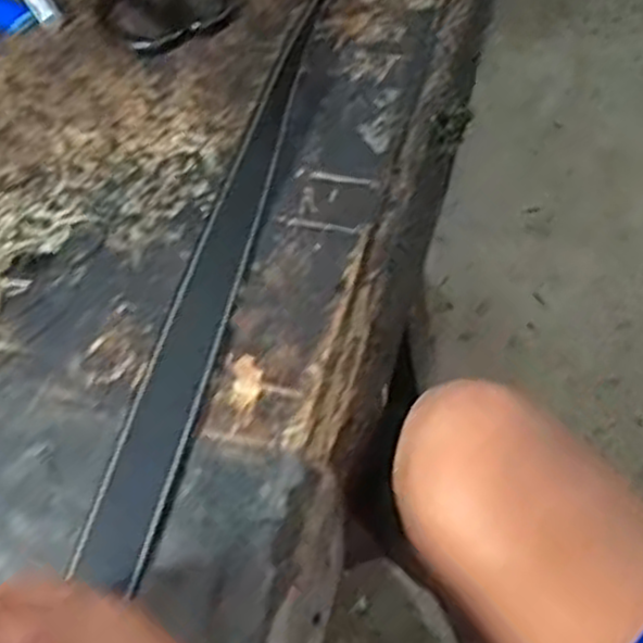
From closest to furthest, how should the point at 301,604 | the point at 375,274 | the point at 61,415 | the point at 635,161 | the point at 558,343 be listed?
the point at 301,604, the point at 61,415, the point at 375,274, the point at 558,343, the point at 635,161

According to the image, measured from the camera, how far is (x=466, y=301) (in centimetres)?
140.8

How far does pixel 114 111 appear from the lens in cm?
61.3

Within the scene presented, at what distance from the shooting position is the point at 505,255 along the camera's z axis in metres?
1.431

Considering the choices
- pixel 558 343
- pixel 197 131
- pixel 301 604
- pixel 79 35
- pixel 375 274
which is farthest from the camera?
pixel 558 343

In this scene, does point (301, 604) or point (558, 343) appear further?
point (558, 343)

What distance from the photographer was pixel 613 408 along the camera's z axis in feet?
4.176

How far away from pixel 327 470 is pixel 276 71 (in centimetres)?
28.3

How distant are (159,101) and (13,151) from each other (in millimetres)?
101

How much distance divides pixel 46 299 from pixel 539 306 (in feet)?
3.345

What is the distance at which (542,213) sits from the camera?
1.452 m

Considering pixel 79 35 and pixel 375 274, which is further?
pixel 79 35

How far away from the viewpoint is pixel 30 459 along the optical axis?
465 millimetres

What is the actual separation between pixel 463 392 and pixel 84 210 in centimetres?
27.7

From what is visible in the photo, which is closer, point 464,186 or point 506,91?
point 464,186

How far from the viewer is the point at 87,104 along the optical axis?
24.41 inches

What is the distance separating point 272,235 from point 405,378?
1.141ft

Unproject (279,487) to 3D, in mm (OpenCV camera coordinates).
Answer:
(-19, 79, 434)

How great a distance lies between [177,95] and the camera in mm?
613

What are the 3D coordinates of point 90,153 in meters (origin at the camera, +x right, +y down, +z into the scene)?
(-0.154, -0.115, 0.592)

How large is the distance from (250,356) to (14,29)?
0.368 meters

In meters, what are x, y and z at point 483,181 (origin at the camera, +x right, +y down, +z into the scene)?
(0.283, -0.243, 1.450)

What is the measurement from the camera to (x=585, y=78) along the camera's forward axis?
5.676 ft
